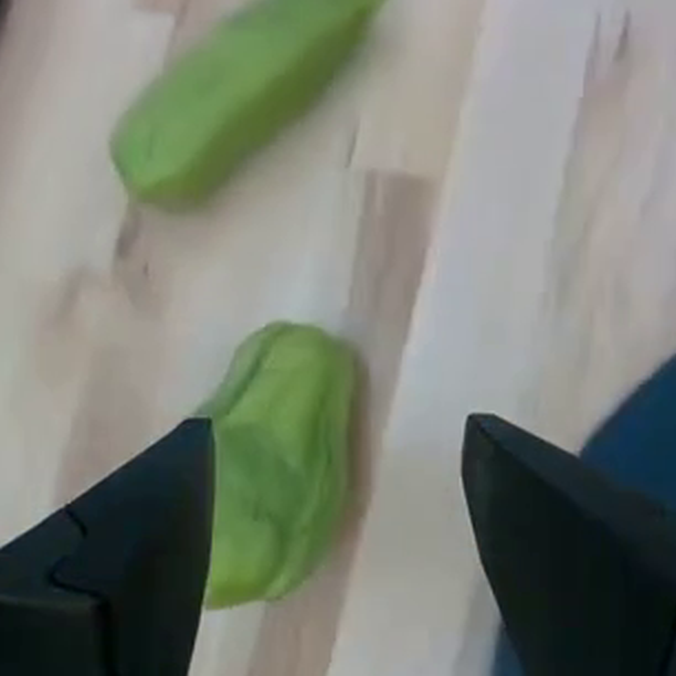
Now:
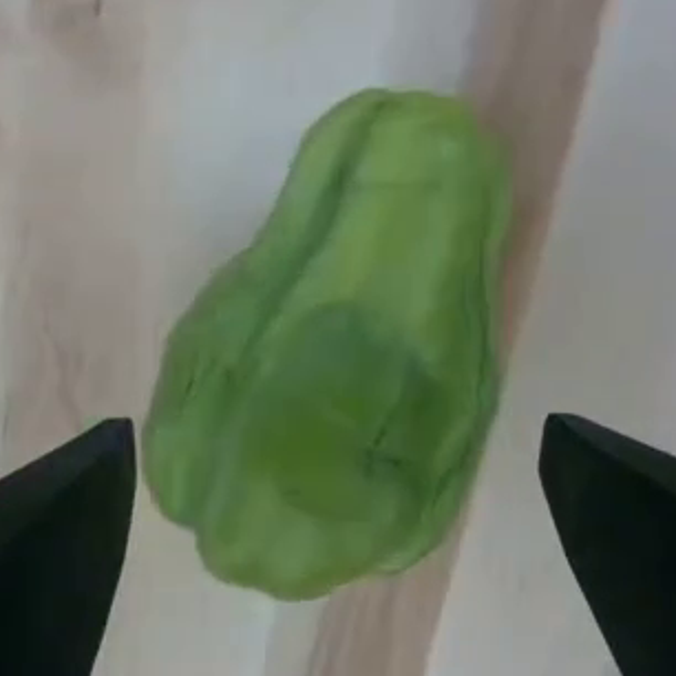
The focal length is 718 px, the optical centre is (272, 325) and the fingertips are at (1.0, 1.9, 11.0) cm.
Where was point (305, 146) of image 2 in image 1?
[240, 349]
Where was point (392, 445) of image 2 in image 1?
[267, 504]
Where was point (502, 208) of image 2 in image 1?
[340, 391]
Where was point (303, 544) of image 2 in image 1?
[219, 561]
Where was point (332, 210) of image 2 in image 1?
[249, 381]
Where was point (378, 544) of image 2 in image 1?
[261, 567]
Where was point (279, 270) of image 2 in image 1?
[220, 409]
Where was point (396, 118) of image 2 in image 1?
[287, 336]
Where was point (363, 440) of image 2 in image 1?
[252, 499]
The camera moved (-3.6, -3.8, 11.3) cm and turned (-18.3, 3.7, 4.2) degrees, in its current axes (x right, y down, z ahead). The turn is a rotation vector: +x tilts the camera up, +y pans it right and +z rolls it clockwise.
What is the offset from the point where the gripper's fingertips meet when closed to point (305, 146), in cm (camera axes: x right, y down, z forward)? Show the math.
In image 1: (240, 349)
Lens distortion: small
With the camera's turn undone = (240, 349) rotated by (18.3, -3.7, -4.2) degrees = (184, 118)
Disparity in x = 184 - 305 = -121 px
Pixels from centre = 184 - 272 = -88 px
Depth = (focal length * move right - pixels from centre * move ahead) / disparity = (718 * (-3.6) - (-88) * 11.3) / (-121) = (-2584.8 - (-994.4)) / (-121) = -1590.4 / (-121) = 13.1 cm
Right of the camera = (x - centre x) * depth / focal length = (305 - 272) * 13.1 / 718 = 0.6 cm
Down from the camera = (y - centre y) * depth / focal length = (146 - 325) * 13.1 / 718 = -3.3 cm
From the fingertips = (right, down, depth) - fingertips = (0.6, -3.3, 13.1) - (1.0, 1.9, 11.0) = (-0.4, -5.2, 2.1) cm
Is that point where the fingertips would close? no
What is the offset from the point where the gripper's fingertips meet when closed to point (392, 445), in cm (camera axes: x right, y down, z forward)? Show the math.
In image 1: (267, 504)
Lens distortion: small
With the camera's turn undone = (267, 504) rotated by (18.3, -3.7, -4.2) degrees = (225, 273)
Disparity in y = 273 - 445 = -172 px
Pixels from centre = 273 - 325 = -52 px
Depth = (focal length * move down - pixels from centre * move ahead) / disparity = (718 * (-3.8) - (-52) * 11.3) / (-172) = (-2728.4 - (-587.6)) / (-172) = -2140.8 / (-172) = 12.4 cm
Right of the camera = (x - centre x) * depth / focal length = (392 - 272) * 12.4 / 718 = 2.1 cm
Down from the camera = (y - centre y) * depth / focal length = (445 - 325) * 12.4 / 718 = 2.1 cm
From the fingertips = (right, down, depth) - fingertips = (2.1, 2.1, 12.4) - (1.0, 1.9, 11.0) = (1.1, 0.2, 1.4) cm
Is that point where the fingertips would close? maybe
